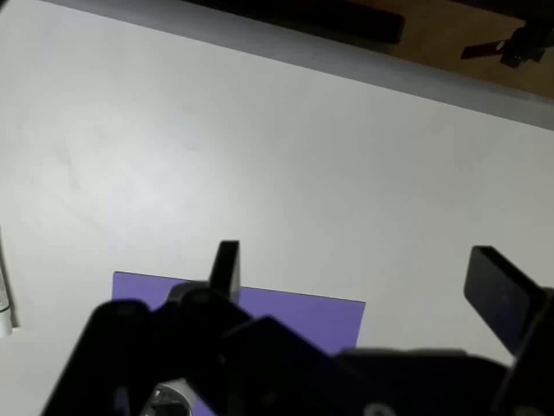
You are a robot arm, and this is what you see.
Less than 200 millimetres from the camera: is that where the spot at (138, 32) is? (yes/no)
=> no
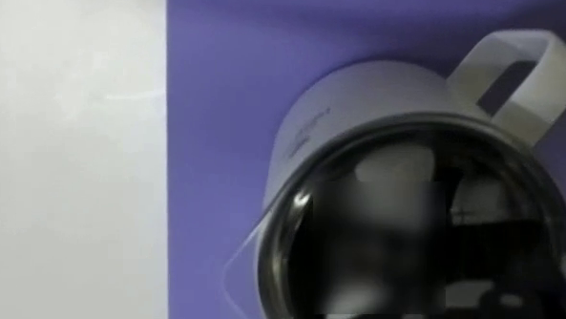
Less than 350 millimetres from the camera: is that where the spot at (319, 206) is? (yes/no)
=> yes
